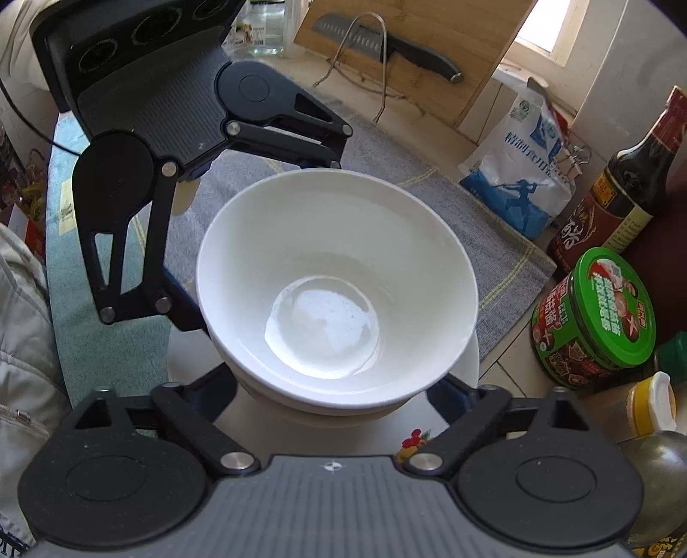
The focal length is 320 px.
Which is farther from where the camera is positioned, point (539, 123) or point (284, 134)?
point (539, 123)

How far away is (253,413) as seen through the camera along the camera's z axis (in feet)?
0.542

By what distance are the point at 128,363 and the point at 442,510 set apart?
21.6 centimetres

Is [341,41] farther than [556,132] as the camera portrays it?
Yes

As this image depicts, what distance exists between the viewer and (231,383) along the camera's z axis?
11.6 centimetres

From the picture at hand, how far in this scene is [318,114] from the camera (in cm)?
16.2

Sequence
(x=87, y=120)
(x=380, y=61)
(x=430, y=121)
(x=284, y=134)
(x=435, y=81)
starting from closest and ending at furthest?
1. (x=87, y=120)
2. (x=284, y=134)
3. (x=435, y=81)
4. (x=380, y=61)
5. (x=430, y=121)

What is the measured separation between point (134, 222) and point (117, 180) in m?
0.171

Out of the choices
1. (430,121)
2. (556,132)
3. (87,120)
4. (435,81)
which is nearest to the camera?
(87,120)

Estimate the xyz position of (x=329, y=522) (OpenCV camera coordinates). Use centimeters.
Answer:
(0.0, 3.5, 4.0)

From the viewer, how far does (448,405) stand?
0.323 feet

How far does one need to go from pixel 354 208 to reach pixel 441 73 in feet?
0.928

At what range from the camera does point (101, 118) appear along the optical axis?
100 mm

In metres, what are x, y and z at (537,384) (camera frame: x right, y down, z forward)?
(0.171, 0.076, 0.217)

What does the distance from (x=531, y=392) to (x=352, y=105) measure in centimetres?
41.7

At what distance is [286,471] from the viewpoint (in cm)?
5.1

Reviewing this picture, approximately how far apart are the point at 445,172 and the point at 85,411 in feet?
1.275

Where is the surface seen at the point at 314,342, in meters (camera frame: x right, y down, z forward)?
(-0.006, 0.020, 0.129)

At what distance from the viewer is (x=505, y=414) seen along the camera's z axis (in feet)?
0.242

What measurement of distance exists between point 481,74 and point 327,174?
0.291 m

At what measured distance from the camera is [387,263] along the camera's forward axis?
14.4 cm

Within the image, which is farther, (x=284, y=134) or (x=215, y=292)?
(x=284, y=134)

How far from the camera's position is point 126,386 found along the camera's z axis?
0.179 meters
